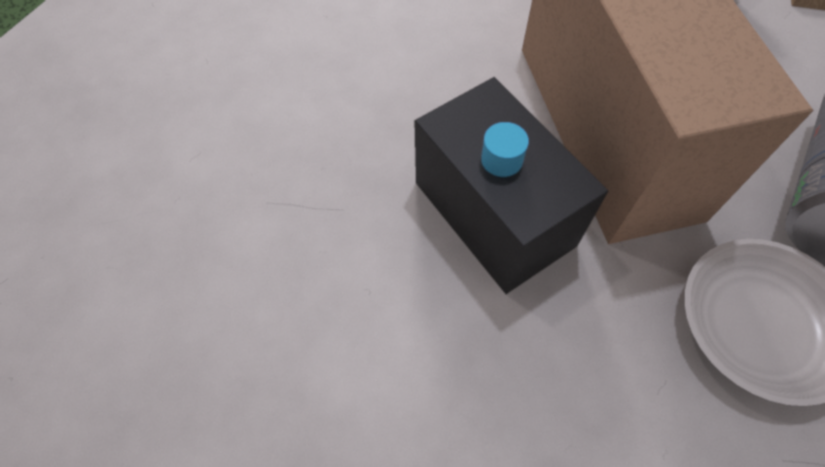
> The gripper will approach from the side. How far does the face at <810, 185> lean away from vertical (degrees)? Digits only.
13
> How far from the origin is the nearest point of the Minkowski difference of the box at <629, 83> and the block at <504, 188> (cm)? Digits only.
2
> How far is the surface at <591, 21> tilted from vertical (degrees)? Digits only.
0
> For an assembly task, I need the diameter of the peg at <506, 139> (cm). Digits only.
2
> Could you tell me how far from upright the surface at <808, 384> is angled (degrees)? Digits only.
50
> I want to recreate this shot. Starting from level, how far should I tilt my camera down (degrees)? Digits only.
62
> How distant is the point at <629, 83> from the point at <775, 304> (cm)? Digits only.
15
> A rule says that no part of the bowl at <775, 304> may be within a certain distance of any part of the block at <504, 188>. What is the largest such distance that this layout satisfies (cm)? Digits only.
6
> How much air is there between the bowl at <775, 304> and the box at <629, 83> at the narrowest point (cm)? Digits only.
2
